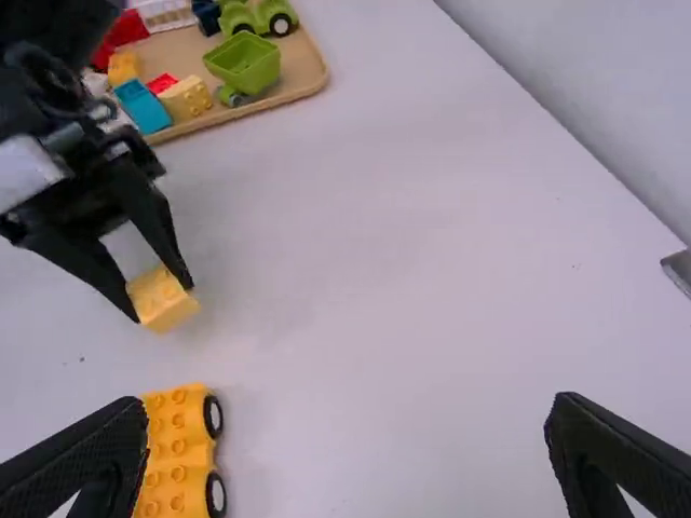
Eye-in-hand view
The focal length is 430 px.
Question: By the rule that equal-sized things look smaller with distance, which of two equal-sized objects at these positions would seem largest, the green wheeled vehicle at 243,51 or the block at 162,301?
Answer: the block

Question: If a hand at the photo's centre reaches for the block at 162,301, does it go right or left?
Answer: left

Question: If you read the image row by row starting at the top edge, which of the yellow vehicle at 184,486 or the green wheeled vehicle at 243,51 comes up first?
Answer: the green wheeled vehicle

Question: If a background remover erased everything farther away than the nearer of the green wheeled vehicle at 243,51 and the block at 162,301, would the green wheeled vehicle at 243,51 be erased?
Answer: yes

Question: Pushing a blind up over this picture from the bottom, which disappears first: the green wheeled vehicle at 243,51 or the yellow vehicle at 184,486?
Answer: the yellow vehicle

